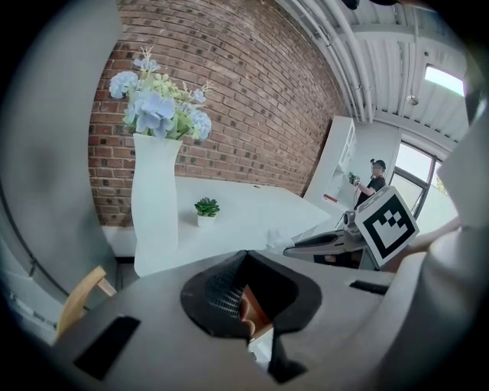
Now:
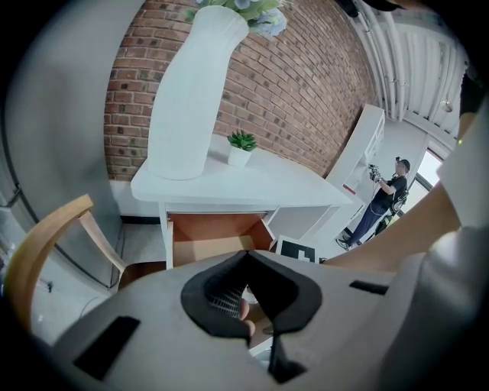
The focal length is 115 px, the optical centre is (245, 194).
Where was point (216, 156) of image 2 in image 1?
[188, 220]
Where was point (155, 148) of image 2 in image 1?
[143, 244]
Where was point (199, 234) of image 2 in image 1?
hidden
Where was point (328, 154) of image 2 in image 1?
[303, 171]
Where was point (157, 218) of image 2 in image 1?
hidden
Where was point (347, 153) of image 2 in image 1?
[322, 166]
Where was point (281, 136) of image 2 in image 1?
[254, 167]
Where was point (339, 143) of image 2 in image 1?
[313, 158]
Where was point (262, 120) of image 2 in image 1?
[234, 157]
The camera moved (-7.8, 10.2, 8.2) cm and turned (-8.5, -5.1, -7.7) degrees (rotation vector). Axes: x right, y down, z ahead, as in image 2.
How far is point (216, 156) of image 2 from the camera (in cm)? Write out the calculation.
In image 1: (188, 220)
Lens distortion: small
Corrected for the turn = (188, 220) rotated by (8.5, 5.1, 7.7) degrees = (199, 195)
Shift in y = 195 − 156 = 39 px
Pixels from centre = 195 − 194 = 1 px
Depth = (focal length × move down − pixels from centre × move ahead) / shift = (115 × 10.2 − 1 × 8.2) / 39 = (1173 − 8.2) / 39 = 1164.8 / 39 = 29.9 cm
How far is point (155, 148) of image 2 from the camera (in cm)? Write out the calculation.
In image 1: (143, 244)
Lens distortion: too large to triangulate
Depth by eye ≈ 12.0 cm
